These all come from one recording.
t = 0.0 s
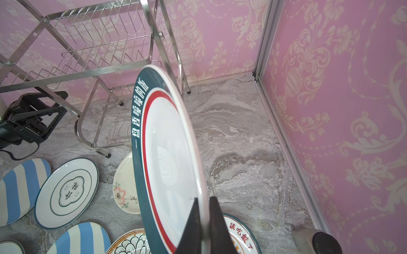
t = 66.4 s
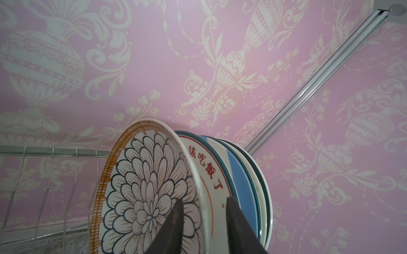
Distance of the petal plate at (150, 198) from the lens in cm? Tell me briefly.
I'd estimate 17.6 cm.
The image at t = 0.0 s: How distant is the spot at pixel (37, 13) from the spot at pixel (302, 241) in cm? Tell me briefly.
About 83.9 cm, straight-line.
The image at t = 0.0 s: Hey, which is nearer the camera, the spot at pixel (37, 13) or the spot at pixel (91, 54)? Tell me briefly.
That's the spot at pixel (37, 13).
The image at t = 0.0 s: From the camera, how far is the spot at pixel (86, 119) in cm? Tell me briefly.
I'd estimate 63.6 cm.
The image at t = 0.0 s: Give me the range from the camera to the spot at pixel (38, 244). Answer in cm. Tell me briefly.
Somewhere near 41.8 cm.
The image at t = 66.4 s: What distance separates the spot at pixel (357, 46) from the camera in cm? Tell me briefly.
About 45.4 cm from the camera.
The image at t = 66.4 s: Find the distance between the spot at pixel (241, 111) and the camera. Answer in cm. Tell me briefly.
The depth is 45.3 cm.
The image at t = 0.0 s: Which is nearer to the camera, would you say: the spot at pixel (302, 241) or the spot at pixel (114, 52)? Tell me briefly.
It's the spot at pixel (302, 241).
